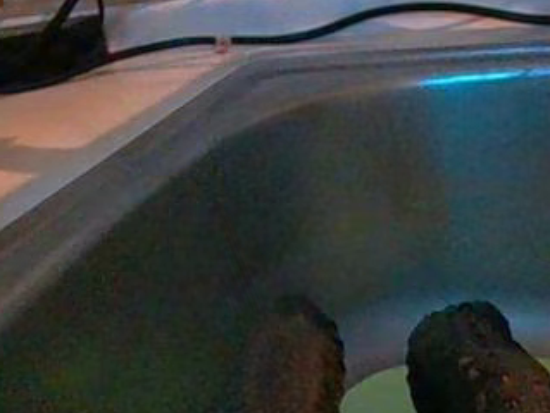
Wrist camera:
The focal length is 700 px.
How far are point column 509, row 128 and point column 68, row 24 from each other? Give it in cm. 32.5 centimetres
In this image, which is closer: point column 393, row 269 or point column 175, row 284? point column 175, row 284
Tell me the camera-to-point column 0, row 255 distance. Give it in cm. 25.6 centimetres
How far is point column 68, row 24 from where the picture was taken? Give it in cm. 52.0 centimetres
